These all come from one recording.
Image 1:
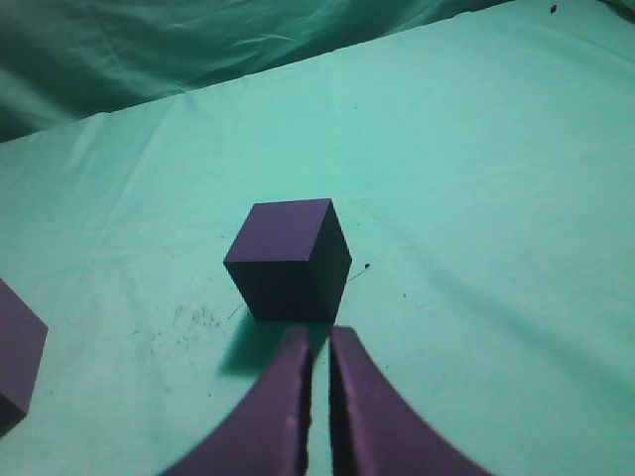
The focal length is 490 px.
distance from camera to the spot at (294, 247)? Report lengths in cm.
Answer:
28.0
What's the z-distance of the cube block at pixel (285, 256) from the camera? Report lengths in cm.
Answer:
27.7
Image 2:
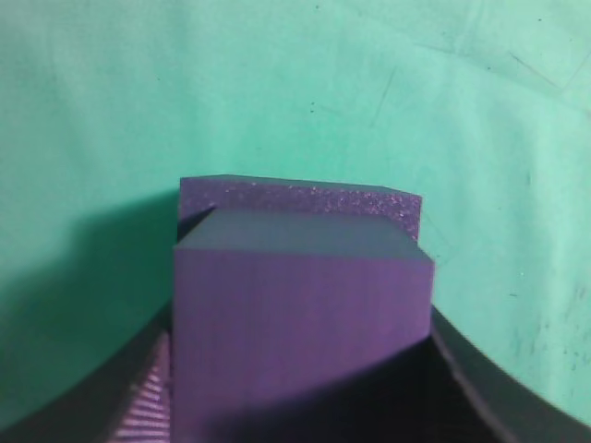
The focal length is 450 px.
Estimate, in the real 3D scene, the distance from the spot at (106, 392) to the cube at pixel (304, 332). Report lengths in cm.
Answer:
3.8
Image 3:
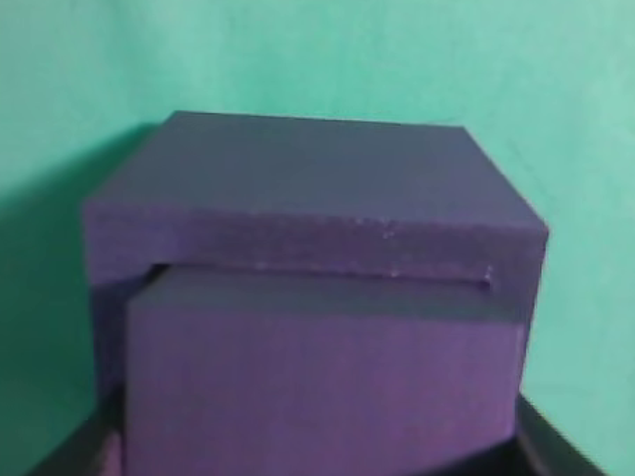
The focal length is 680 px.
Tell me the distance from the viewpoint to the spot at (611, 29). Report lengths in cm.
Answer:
20.2
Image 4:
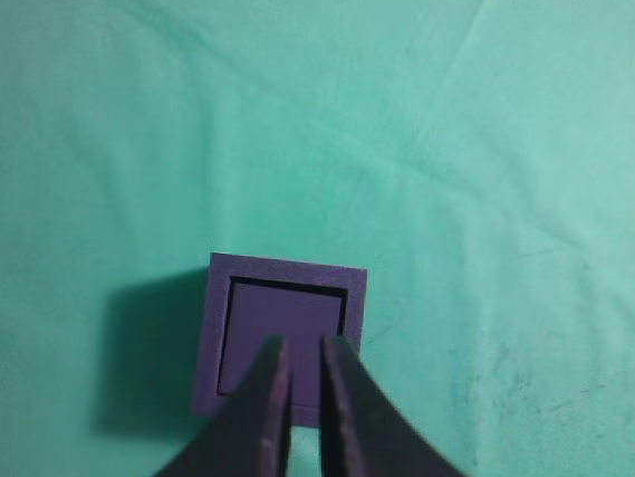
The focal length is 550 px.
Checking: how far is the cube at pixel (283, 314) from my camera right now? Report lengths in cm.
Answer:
27.8
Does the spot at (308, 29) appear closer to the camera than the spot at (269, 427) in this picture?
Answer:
nope
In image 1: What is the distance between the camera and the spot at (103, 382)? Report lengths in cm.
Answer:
31.8
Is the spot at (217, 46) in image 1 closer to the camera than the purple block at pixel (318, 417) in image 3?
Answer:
nope
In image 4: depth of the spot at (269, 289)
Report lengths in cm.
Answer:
27.9
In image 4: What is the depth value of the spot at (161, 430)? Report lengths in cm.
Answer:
34.9
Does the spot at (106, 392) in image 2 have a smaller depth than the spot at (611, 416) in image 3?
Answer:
yep
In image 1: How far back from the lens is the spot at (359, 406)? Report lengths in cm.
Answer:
8.1
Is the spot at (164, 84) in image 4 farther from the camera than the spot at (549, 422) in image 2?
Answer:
yep
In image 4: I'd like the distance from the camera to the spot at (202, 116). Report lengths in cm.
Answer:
36.2
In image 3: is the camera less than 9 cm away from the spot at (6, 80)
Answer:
nope
